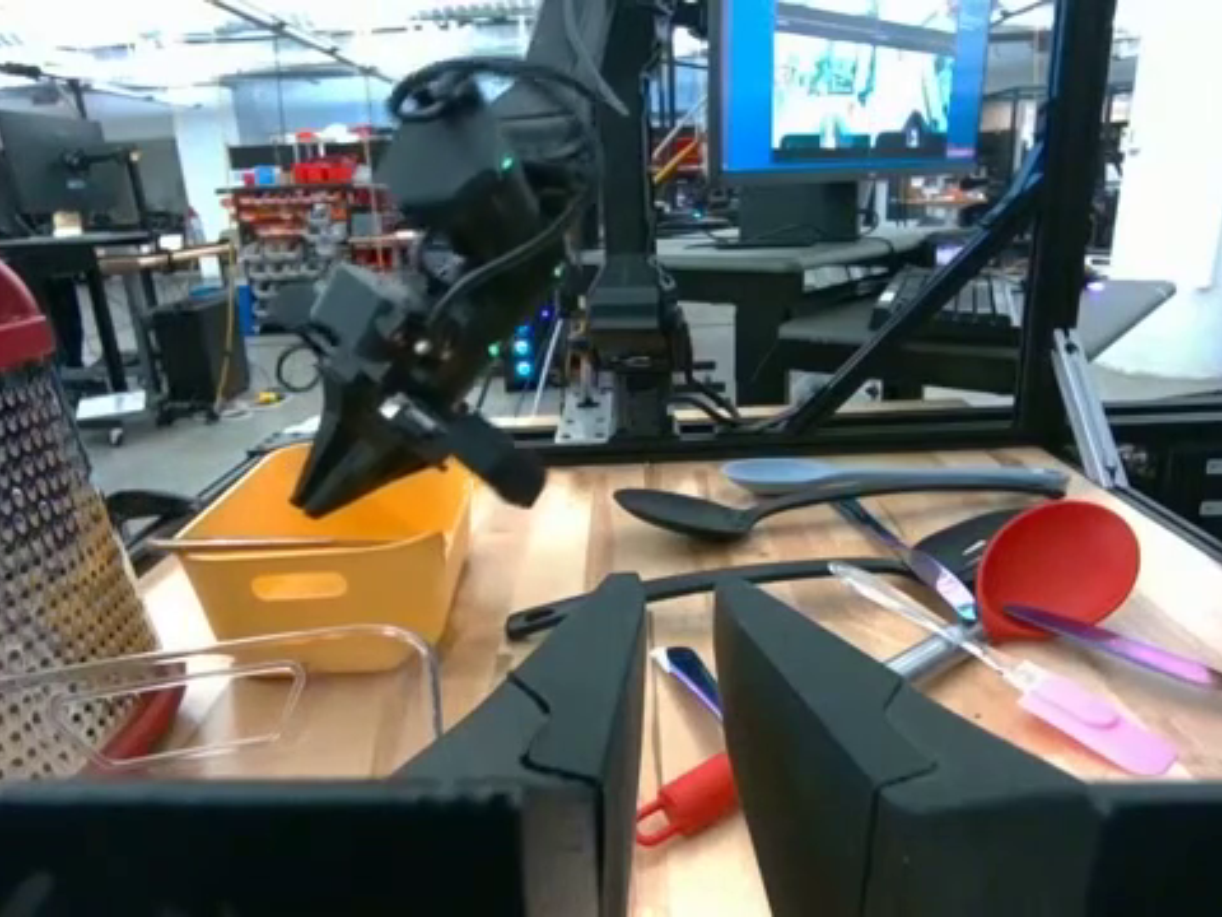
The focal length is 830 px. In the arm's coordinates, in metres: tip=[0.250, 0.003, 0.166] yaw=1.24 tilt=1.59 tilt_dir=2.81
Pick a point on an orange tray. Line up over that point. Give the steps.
Orange tray: pixel (332, 554)
Going straight down, the gripper lands: below the picture
Gap right in the picture ≈ -0.150 m
Gap up in the picture ≈ 0.272 m
Picture right, in the arm's axes = (cos(yaw), sin(yaw)) = (cos(1.24), sin(1.24)) = (0.325, 0.946)
Picture up, in the arm's axes = (-sin(yaw), cos(yaw)) = (-0.946, 0.325)
Move = gap right × picture right + gap up × picture up = -0.150 × (0.325, 0.946) + 0.272 × (-0.946, 0.325) = (-0.306, -0.053) m
Goal = tip + move = (0.250, 0.003) + (-0.306, -0.053) = (-0.056, -0.050) m
Length of the move = √((-0.306)² + (-0.053)²) = 0.311 m
Lined up to begin with (within 0.02 m)? 0.311 ≥ 0.02, so no
